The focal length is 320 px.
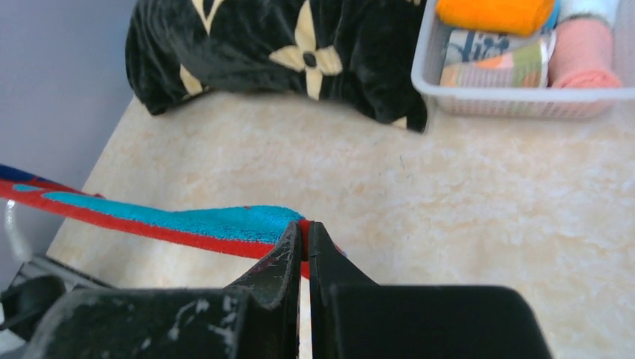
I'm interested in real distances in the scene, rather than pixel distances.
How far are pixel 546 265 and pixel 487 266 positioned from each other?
0.064 metres

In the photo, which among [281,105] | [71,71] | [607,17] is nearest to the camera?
[607,17]

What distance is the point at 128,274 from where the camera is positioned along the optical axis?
1.998 feet

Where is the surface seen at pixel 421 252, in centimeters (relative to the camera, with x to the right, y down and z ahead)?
(14.1, 9.7, 44.2)

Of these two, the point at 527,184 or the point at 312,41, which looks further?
the point at 312,41

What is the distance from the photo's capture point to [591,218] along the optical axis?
1.274 ft

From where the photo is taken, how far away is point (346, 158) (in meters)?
0.542

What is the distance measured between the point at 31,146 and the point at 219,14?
21.20 inches

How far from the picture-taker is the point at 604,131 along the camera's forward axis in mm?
420

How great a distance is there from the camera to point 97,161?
2.596 feet

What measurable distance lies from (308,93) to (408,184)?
222mm

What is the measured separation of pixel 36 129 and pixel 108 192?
8.11 inches

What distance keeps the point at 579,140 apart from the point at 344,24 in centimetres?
35.6

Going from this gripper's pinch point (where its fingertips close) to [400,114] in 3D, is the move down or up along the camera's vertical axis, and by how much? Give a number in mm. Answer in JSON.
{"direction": "up", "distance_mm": 124}

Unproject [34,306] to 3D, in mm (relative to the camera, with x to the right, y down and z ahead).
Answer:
(-411, 181, 464)

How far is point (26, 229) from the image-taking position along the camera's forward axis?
713 mm

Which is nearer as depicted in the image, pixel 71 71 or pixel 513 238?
pixel 513 238

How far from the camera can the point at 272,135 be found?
619 mm

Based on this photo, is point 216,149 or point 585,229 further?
point 216,149

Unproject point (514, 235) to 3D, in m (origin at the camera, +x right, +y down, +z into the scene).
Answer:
(0.252, 0.068, 0.410)

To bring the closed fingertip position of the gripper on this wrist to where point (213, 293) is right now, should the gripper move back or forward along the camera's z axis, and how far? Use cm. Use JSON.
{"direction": "back", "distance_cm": 11.6}

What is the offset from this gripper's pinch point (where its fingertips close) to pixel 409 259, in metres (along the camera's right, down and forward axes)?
(0.129, 0.087, 0.295)

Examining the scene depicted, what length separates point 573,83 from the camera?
37.7 centimetres

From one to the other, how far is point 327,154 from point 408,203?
0.537ft

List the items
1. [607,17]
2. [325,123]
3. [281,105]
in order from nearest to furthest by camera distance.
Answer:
[607,17]
[325,123]
[281,105]

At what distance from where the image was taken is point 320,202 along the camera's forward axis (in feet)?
1.731

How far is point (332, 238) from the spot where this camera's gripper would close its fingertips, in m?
0.353
